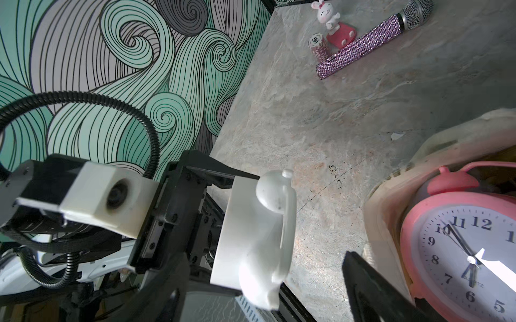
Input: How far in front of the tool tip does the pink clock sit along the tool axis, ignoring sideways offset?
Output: 5.1 cm.
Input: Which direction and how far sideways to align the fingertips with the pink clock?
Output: Right: 17.1 cm.
